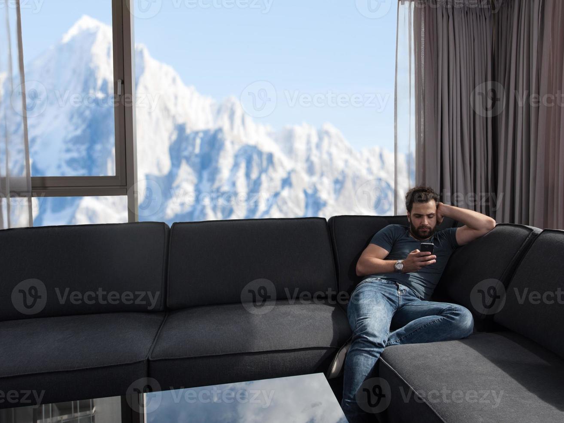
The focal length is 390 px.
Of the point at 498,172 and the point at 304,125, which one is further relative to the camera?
the point at 304,125

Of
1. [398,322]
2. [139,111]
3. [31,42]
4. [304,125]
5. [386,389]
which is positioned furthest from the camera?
[304,125]

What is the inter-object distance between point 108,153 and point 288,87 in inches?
59.7

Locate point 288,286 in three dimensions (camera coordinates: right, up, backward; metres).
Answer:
(0.03, -0.40, -2.09)

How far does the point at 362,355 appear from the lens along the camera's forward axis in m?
1.50

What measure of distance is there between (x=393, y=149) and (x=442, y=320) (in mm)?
1619

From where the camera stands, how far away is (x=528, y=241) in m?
1.69

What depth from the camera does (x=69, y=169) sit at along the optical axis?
2658mm

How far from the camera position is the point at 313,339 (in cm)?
163

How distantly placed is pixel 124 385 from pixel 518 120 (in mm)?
2720

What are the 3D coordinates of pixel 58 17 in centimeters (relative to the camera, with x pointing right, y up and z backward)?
(-167, 145, -293)

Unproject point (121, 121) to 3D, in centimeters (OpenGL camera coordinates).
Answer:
(-109, 61, -266)

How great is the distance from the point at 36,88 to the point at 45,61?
24cm

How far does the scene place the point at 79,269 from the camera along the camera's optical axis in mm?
1977

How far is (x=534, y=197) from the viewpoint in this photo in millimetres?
2471

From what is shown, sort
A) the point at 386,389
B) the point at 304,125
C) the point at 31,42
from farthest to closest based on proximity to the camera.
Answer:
the point at 304,125 > the point at 31,42 > the point at 386,389

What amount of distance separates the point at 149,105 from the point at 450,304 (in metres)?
2.33

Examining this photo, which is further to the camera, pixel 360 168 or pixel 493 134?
pixel 360 168

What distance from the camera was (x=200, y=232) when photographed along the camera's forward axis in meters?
2.15

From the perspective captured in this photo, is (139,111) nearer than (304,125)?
Yes

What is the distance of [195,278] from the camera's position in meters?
2.05

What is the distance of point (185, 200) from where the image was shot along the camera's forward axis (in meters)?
4.14

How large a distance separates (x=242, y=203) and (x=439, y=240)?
2.14m
